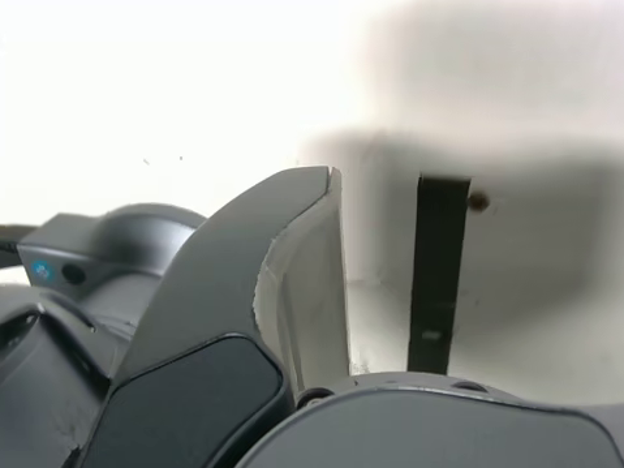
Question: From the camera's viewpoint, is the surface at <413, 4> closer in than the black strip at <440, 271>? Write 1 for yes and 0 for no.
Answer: 1

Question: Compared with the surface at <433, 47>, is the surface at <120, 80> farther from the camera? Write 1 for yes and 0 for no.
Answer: 1

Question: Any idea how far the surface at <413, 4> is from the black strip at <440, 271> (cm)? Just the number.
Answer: 11

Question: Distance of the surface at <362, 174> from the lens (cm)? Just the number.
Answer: 20

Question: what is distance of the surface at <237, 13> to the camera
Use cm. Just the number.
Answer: 18

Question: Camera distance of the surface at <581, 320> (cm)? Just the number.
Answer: 22

